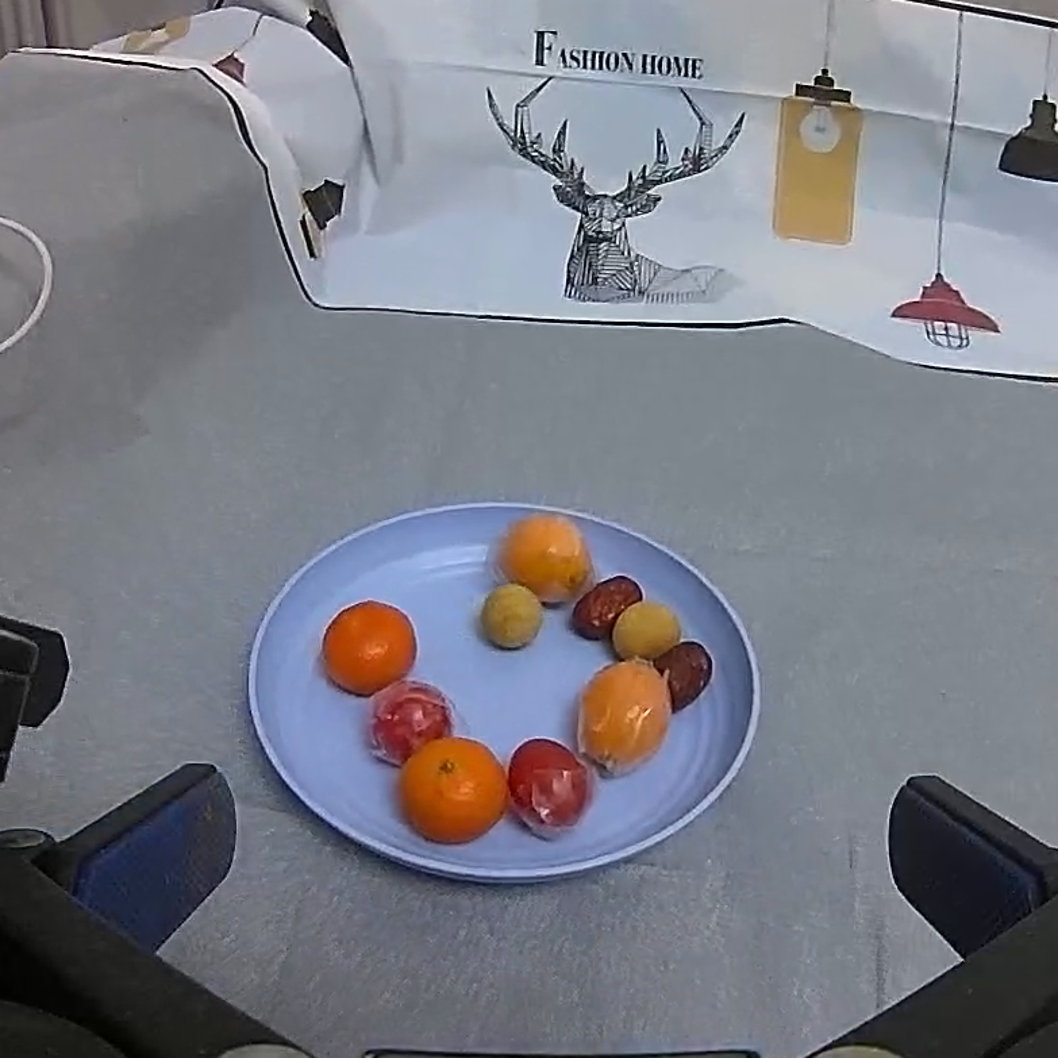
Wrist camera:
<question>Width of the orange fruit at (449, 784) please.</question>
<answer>3.7 centimeters</answer>
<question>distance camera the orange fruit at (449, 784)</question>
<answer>33.5 centimeters</answer>
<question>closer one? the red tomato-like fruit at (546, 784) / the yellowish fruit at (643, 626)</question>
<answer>the red tomato-like fruit</answer>
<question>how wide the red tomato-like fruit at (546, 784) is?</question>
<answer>3.0 centimeters</answer>
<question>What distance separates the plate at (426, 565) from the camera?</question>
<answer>45.1 centimeters</answer>
